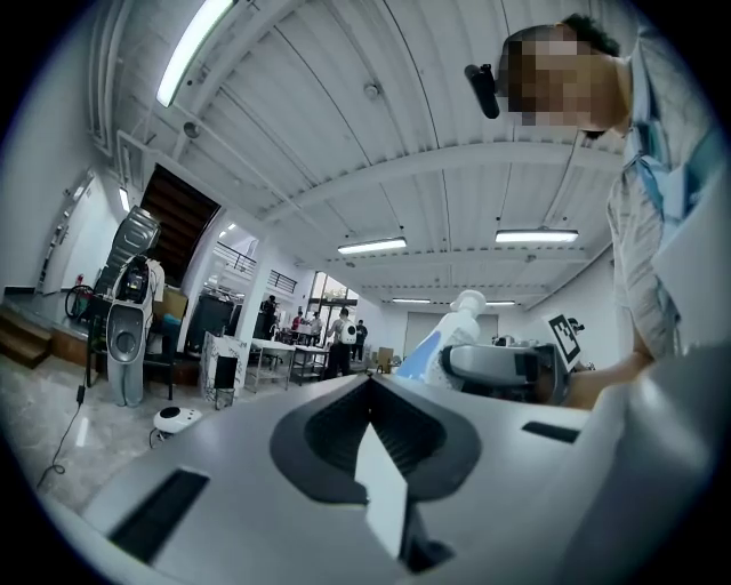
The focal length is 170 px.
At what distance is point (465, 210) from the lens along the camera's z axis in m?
1.955

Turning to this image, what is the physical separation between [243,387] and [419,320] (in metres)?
4.240

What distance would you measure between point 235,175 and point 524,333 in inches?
268.61

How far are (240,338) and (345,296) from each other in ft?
9.708

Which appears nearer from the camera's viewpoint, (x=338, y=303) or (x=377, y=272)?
(x=377, y=272)

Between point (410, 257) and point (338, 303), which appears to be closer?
point (410, 257)

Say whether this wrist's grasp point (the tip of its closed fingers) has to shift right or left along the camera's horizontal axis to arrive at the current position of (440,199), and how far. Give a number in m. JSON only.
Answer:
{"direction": "right", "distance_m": 0.905}

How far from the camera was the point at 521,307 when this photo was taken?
3.804m

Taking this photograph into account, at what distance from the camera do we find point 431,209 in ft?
6.846

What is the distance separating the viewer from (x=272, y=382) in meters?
2.854

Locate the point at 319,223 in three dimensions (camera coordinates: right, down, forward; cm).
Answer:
(-80.6, -116.8, 278.4)

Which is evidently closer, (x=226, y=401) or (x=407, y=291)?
(x=226, y=401)

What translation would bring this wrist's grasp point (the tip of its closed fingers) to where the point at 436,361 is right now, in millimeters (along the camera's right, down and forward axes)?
(49, 4, 19)

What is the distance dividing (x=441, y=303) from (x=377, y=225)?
9.802ft

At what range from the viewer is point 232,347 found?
1797 millimetres

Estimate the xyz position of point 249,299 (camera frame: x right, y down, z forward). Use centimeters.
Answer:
(-185.1, 13.4, 243.0)

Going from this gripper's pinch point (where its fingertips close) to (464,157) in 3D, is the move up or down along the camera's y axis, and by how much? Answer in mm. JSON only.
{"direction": "up", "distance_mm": 1233}

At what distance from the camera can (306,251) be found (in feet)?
11.642

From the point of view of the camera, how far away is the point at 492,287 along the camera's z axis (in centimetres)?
398.7

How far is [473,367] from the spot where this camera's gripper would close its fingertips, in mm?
74

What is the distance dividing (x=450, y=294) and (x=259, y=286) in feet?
14.441

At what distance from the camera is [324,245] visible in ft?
11.378

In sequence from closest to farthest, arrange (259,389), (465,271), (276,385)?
(259,389), (276,385), (465,271)

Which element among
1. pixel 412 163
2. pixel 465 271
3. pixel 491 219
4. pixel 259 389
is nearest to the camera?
pixel 412 163

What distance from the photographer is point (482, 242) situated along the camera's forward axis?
246.9 centimetres

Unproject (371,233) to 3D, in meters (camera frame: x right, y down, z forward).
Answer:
(0.092, -0.990, 2.856)

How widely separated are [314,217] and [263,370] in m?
2.785
